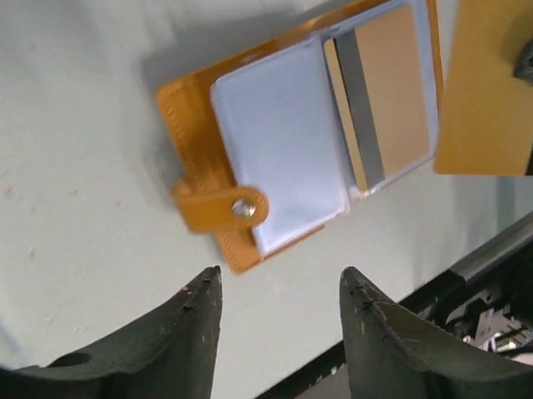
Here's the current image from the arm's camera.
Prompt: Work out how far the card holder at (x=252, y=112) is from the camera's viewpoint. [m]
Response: 0.194 m

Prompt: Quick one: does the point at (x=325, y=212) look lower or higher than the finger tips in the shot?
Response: higher

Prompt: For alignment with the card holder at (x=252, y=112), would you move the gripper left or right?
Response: left

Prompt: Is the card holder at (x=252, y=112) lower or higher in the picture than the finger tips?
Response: higher

